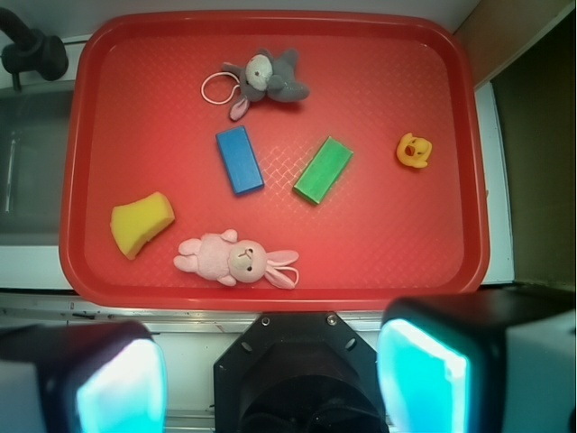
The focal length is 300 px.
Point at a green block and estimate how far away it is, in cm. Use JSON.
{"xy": [331, 160], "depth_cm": 28.3}
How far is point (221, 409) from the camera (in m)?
0.236
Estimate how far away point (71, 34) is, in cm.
29.9
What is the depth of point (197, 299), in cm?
26.2
